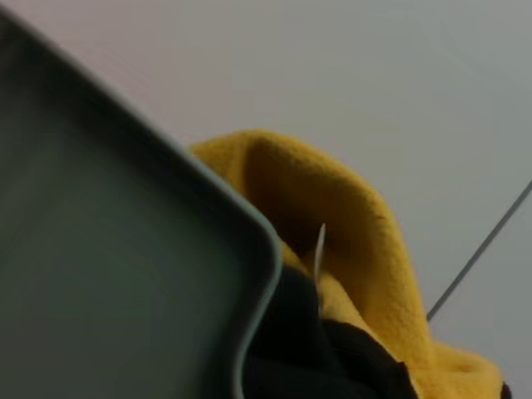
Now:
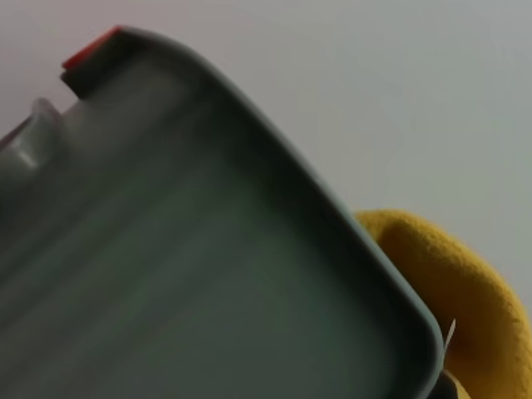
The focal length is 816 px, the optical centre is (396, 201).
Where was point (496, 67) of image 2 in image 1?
out of view
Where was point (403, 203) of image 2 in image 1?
[289, 125]
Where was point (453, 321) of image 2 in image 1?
[322, 225]
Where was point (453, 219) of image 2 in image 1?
[341, 134]
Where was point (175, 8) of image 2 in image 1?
out of view
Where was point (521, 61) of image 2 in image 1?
out of view
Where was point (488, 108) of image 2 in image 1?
[359, 19]
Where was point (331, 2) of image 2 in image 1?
out of view
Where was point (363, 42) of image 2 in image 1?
out of view
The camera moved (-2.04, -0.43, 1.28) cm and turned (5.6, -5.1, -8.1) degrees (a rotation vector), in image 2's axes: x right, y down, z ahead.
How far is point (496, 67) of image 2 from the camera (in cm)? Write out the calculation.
In image 1: out of view, so can't triangulate
Depth by eye ≈ 49.1 cm
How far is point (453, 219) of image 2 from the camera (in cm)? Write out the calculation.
In image 1: (341, 134)
Lens distortion: small
Corrected for the turn = (341, 134) rotated by (-5.6, 5.1, 8.1) degrees = (418, 212)
Disparity in x = 418 - 453 = -35 px
Pixels from centre = 418 - 396 = 22 px
Depth = (focal length × move right - pixels from centre × move ahead) / disparity = (816 × (-2.04) - 22 × 1.28) / (-35) = (-1664.64 - 28.16) / (-35) = -1692.8 / (-35) = 48.4 cm
